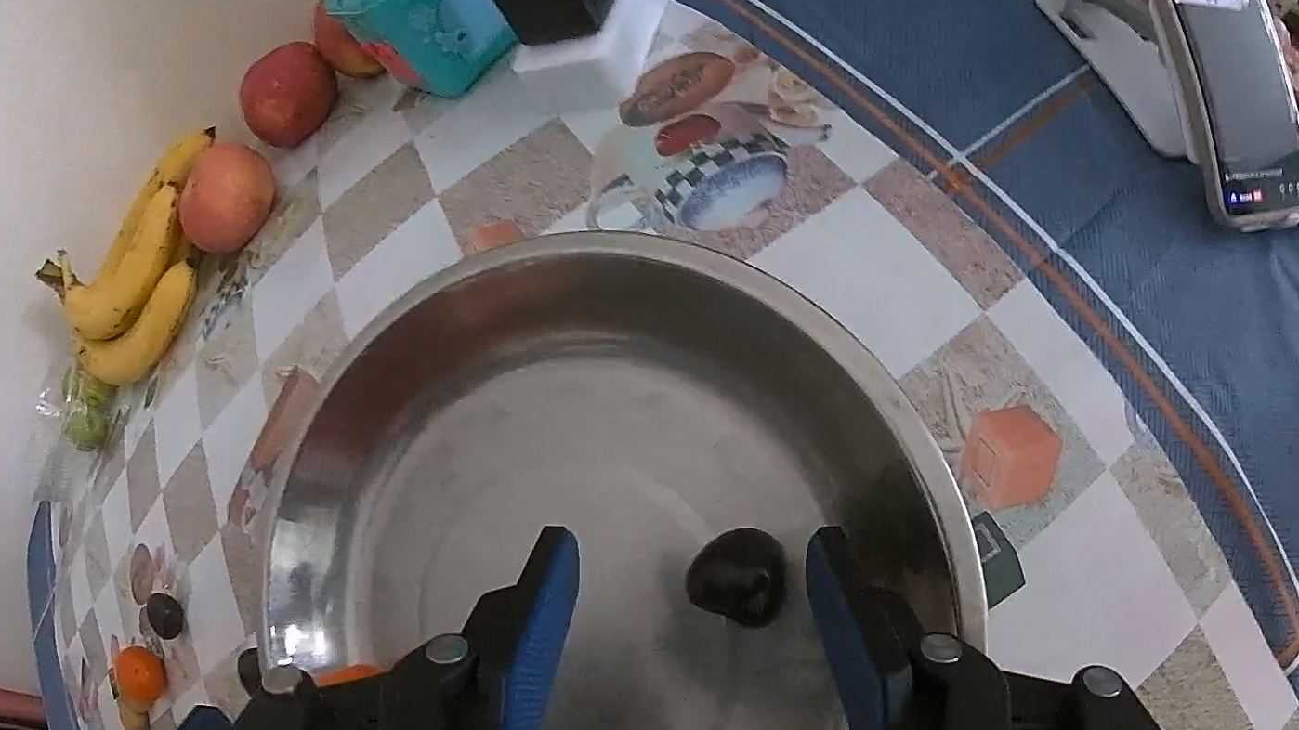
Test: the dark fruit at 734,576 width greater than 6 cm?
a) No b) Yes
a)
what depth is the steel bowl at
a) 17.8 cm b) 9.8 cm c) 5.4 cm d) 3.0 cm
a)
